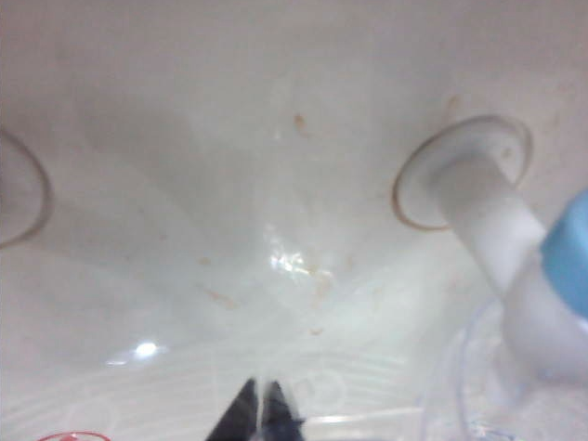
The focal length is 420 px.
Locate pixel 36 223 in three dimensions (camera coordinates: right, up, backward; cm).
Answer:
(-5.0, -0.1, -8.3)

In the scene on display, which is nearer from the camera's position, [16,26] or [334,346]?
[16,26]

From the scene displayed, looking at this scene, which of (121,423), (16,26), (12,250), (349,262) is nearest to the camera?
(16,26)

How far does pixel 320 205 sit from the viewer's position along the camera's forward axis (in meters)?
0.096

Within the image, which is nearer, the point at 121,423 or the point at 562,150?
the point at 562,150

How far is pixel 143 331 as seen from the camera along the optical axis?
0.113m

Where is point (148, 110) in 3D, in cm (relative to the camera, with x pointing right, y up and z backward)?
(-2.5, 1.9, -7.3)

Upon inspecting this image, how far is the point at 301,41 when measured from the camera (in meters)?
0.070

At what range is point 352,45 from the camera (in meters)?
0.073

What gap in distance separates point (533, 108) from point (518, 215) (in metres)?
0.024

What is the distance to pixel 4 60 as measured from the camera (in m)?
0.063

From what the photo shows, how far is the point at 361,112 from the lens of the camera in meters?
0.082

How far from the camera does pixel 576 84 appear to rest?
89mm

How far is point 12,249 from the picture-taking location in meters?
0.086

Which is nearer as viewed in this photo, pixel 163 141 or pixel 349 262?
pixel 163 141

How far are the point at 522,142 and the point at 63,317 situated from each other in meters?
0.115

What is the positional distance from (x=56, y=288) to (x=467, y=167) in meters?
0.096

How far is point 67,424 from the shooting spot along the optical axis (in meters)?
0.134

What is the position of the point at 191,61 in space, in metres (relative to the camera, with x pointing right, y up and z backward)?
(-0.017, 0.026, -0.069)

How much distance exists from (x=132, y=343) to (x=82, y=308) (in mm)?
19

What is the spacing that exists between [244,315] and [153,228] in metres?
0.040

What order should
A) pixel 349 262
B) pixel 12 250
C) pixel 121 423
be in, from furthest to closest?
pixel 121 423 → pixel 349 262 → pixel 12 250
